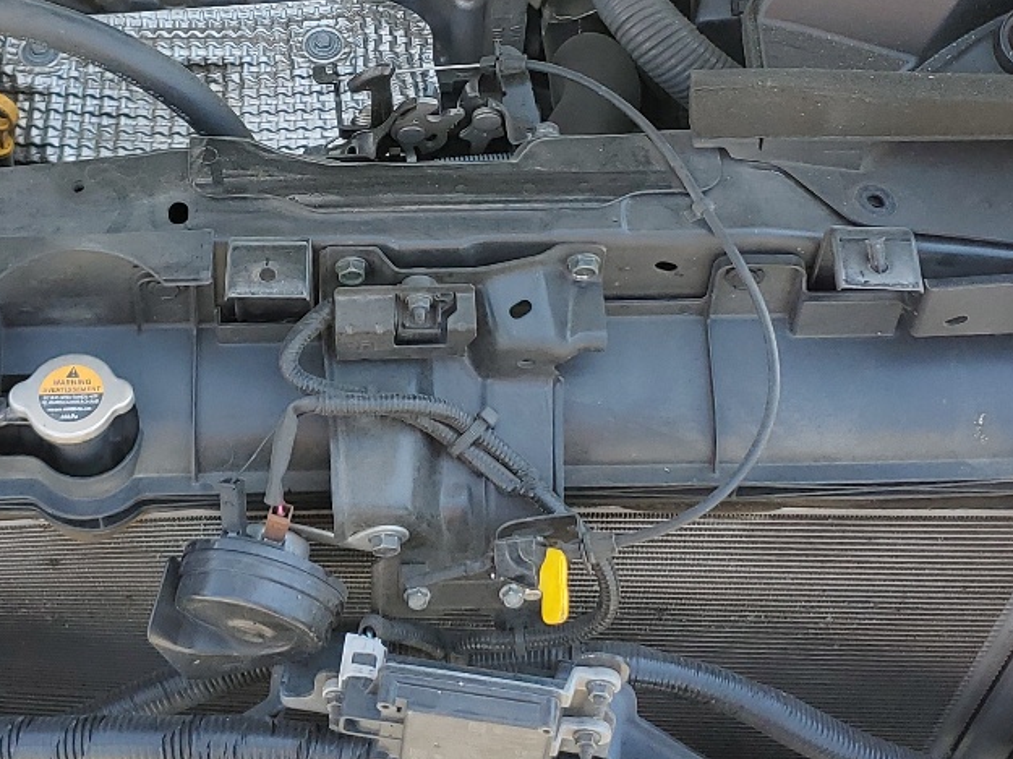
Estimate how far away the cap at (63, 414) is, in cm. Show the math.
Endpoints: (40, 365), (119, 462)
Real size ≈ 5.6 cm
Size in pixels = √((119 − 40)² + (462 − 365)²) = 125 px
Focal length ≈ 1950 px
Distance = focal length × real size ÷ size in pixels = 1950 × 5.6 ÷ 125 = 87.4 cm
